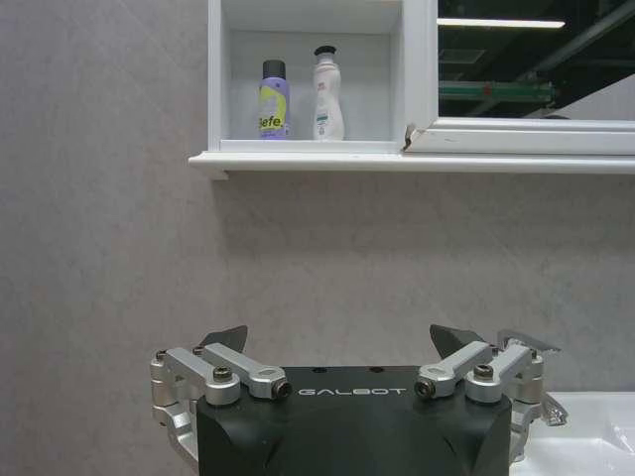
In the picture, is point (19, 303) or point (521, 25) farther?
point (19, 303)

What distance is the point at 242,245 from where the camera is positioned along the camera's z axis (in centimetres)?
64.8

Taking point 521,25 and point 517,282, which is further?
point 517,282

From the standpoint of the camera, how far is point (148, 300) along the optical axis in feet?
2.112

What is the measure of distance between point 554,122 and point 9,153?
85.5 centimetres

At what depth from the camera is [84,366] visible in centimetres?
64.1

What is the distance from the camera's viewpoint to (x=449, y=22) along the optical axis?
0.574 m

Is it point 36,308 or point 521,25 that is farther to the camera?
point 36,308

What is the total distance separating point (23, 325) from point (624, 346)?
3.387 feet

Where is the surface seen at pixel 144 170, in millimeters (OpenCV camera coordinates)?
(-289, -122, 642)

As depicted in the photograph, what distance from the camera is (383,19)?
608 mm

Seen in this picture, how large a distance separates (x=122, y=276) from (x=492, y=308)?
629 mm

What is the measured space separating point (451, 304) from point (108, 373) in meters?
0.590

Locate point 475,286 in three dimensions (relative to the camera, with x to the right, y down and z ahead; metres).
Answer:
(0.270, 0.073, 0.665)

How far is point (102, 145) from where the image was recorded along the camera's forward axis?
2.098ft

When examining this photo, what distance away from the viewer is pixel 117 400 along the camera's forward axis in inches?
25.36

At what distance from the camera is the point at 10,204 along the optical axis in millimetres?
635

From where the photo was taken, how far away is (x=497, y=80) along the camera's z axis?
0.591 metres

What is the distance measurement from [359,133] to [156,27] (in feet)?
1.256

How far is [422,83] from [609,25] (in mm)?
329

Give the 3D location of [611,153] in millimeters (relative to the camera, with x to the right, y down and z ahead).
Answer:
(425, -131, 556)
